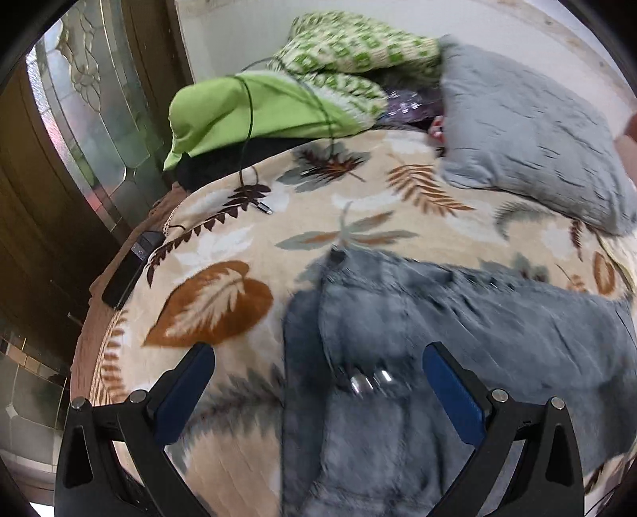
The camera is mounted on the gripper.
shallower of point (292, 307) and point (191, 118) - point (292, 307)
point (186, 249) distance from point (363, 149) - 14.3 inches
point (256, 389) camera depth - 8.0 inches
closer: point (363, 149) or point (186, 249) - point (186, 249)
